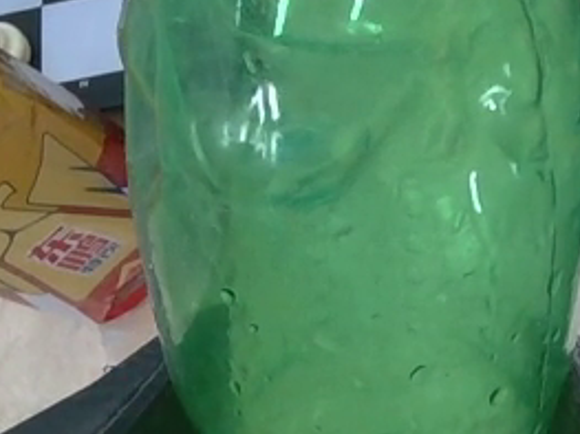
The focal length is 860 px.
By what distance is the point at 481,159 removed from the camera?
8.6 cm

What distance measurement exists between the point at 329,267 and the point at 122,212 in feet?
0.672

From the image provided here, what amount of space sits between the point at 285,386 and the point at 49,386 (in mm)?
269

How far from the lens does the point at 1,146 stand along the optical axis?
23.1 cm

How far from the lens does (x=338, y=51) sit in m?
0.082

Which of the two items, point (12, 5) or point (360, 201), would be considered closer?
point (360, 201)

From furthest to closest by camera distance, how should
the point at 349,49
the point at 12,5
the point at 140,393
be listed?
the point at 12,5 → the point at 140,393 → the point at 349,49

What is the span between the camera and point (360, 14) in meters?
0.082

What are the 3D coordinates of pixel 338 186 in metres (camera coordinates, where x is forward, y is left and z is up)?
(0.085, -0.005, 0.003)

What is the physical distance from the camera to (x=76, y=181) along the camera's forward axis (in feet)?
0.856

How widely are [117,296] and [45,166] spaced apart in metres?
0.086

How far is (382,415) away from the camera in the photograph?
9.6 cm

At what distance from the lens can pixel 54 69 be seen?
35.7cm

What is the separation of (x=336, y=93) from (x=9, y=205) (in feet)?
0.580

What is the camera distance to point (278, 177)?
86mm

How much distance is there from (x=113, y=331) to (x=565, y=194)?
0.889ft

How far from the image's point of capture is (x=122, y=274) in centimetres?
30.9

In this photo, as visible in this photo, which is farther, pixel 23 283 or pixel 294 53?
pixel 23 283

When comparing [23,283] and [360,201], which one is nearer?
[360,201]

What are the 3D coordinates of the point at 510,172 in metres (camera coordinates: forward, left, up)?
(0.088, -0.023, 0.005)

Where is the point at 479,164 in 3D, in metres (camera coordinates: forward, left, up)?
(0.086, -0.019, 0.005)

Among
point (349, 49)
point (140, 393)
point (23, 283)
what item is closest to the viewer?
point (349, 49)
